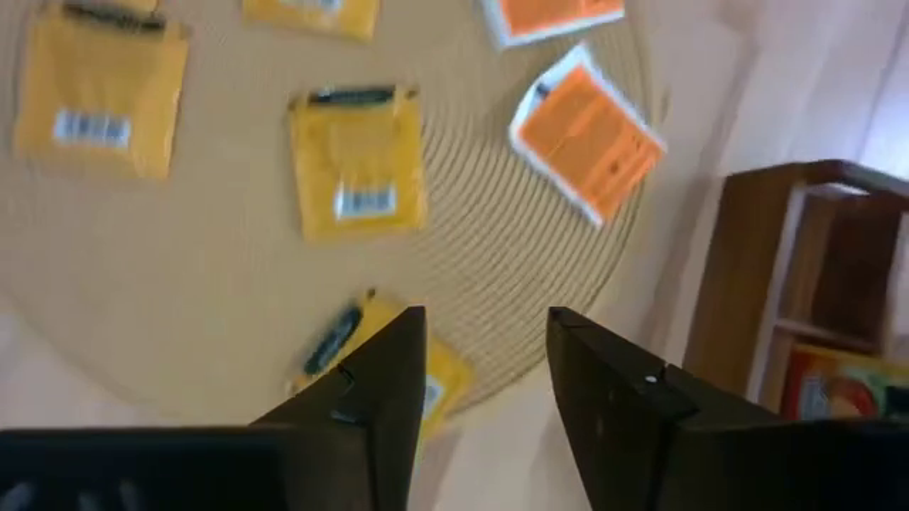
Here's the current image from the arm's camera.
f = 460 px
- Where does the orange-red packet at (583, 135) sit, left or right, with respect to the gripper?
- It's right for the orange-red packet at (583, 135).
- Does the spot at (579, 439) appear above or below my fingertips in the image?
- In the image, the spot at (579, 439) is below the fingertips.
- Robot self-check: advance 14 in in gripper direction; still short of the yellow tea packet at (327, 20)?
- No
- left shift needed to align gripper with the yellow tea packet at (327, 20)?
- Yes
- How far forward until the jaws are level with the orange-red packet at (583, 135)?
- Something like 6.4 in.
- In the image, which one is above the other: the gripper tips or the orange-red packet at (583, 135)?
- The orange-red packet at (583, 135) appears above the gripper tips in the image.
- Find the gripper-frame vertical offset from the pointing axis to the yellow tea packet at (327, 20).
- Offset is 3.3 in up.
